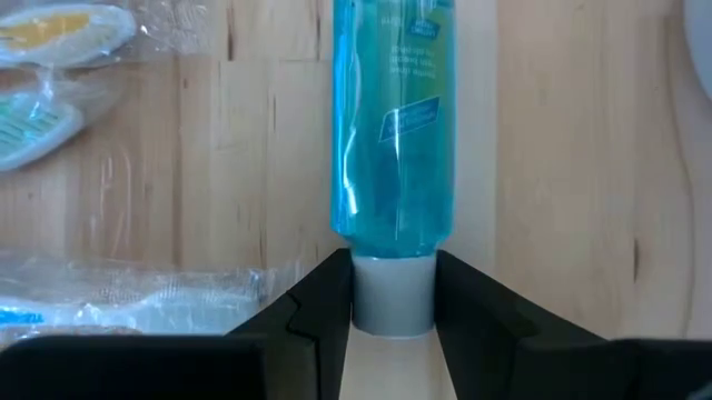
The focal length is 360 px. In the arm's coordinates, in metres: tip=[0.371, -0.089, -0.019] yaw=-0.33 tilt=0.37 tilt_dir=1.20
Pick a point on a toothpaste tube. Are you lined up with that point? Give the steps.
Toothpaste tube: at (392, 122)
Spot straight below the gripper: (391, 262)
Error right in the image ≈ -0.003 m
Error up in the image ≈ 0.037 m
Image right, in the arm's axes = (cos(yaw), sin(yaw)) = (cos(-0.33), sin(-0.33)) = (0.946, -0.324)
Image up, in the arm's axes = (-sin(yaw), cos(yaw)) = (0.324, 0.946)
Move = error right * image right + error up * image up = -0.003 * (0.946, -0.324) + 0.037 * (0.324, 0.946) = (0.009, 0.036) m
New position = tip + move = (0.371, -0.089) + (0.009, 0.036) = (0.380, -0.053) m
Length of the move = sqrt(0.009^2 + 0.036^2) = 0.037 m
Lined up (within 0.02 m)? 0.037 >= 0.02, so no
